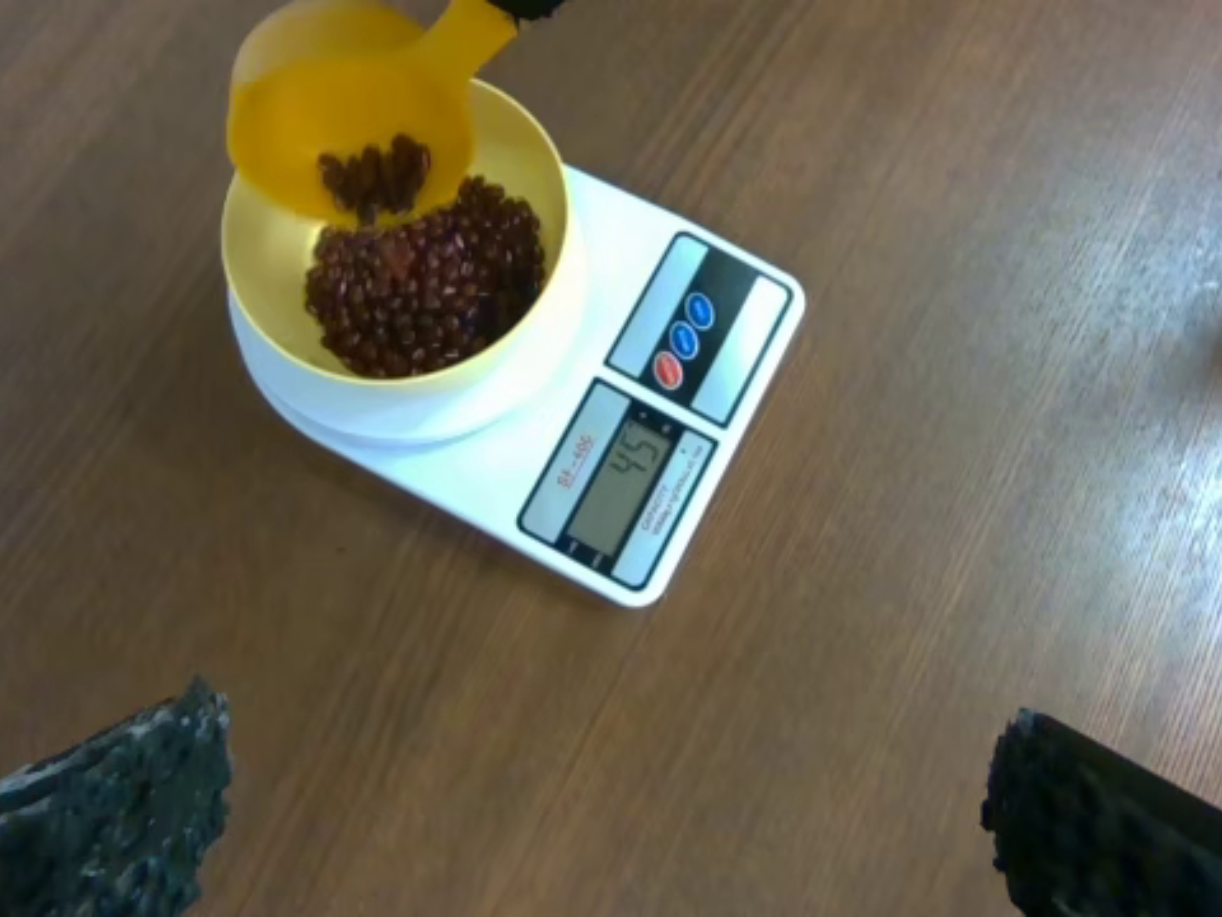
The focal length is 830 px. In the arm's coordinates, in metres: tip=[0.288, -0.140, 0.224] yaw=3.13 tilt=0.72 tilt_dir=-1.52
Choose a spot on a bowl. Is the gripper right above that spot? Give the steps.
Bowl: at (268, 238)
Where the gripper would land: (652, 703)
Error right in the image ≈ -0.138 m
Error up in the image ≈ 0.163 m
Image right, in the arm's axes = (cos(yaw), sin(yaw)) = (cos(3.13), sin(3.13)) = (-1.000, 0.012)
Image up, in the arm's axes = (-sin(yaw), cos(yaw)) = (-0.012, -1.000)
Move = error right · image right + error up · image up = -0.138 · (-1.000, 0.012) + 0.163 · (-0.012, -1.000) = (0.136, -0.165) m
Target = tip + move = (0.288, -0.140) + (0.136, -0.165) = (0.424, -0.305) m
Distance to move = √(0.136² + (-0.165)²) = 0.214 m
Lined up (within 0.02 m)? 0.214 ≥ 0.02, so no
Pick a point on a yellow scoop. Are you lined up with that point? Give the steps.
Yellow scoop: at (347, 77)
Where the gripper would land: (652, 703)
Error right in the image ≈ -0.077 m
Error up in the image ≈ 0.160 m
Image right, in the arm's axes = (cos(yaw), sin(yaw)) = (cos(3.13), sin(3.13)) = (-1.000, 0.012)
Image up, in the arm's axes = (-sin(yaw), cos(yaw)) = (-0.012, -1.000)
Move = error right · image right + error up · image up = -0.077 · (-1.000, 0.012) + 0.160 · (-0.012, -1.000) = (0.075, -0.161) m
Target = tip + move = (0.288, -0.140) + (0.075, -0.161) = (0.363, -0.301) m
Distance to move = √(0.075² + (-0.161)²) = 0.178 m
Lined up (within 0.02 m)? 0.178 ≥ 0.02, so no
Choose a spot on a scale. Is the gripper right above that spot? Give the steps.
Scale: at (584, 480)
Where the gripper would land: (652, 703)
Error right in the image ≈ -0.026 m
Error up in the image ≈ 0.084 m
Image right, in the arm's axes = (cos(yaw), sin(yaw)) = (cos(3.13), sin(3.13)) = (-1.000, 0.012)
Image up, in the arm's axes = (-sin(yaw), cos(yaw)) = (-0.012, -1.000)
Move = error right · image right + error up · image up = -0.026 · (-1.000, 0.012) + 0.084 · (-0.012, -1.000) = (0.025, -0.084) m
Target = tip + move = (0.288, -0.140) + (0.025, -0.084) = (0.313, -0.224) m
Distance to move = √(0.025² + (-0.084)²) = 0.088 m
Lined up (within 0.02 m)? 0.088 ≥ 0.02, so no
